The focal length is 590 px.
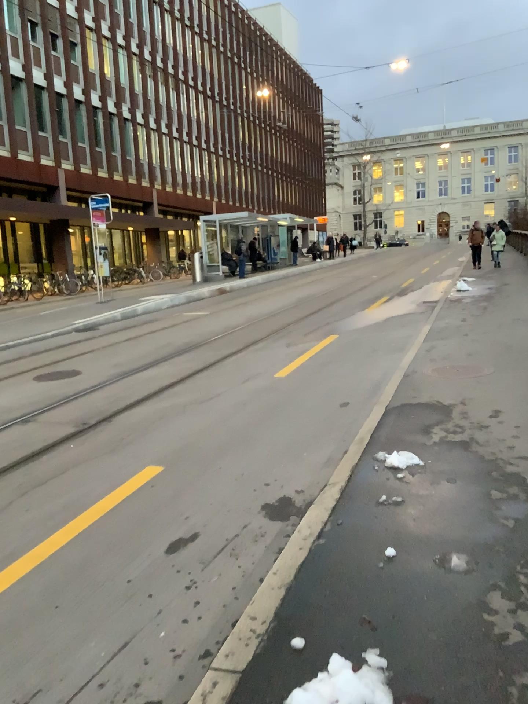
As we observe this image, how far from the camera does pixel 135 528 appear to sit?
3525 mm

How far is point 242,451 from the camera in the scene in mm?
4695

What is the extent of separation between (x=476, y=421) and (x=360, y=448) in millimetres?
1056

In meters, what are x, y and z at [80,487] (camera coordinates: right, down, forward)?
(-1.31, 1.02, 4.20)

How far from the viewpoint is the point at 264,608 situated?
8.27 feet

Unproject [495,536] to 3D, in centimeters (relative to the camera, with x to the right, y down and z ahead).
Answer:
(113, 93, 285)

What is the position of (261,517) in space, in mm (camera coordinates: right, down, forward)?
(-10, 1040, 3529)

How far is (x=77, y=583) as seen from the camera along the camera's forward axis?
2.99 metres

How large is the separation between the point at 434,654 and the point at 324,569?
716 millimetres

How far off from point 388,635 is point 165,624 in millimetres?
982

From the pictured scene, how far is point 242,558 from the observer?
3068mm

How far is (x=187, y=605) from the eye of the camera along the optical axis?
2.71 meters

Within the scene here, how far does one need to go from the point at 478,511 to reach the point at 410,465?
77 centimetres

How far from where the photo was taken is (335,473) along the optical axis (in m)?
3.92

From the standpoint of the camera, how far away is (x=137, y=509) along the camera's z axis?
3787mm

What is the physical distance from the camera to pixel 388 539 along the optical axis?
9.68 ft
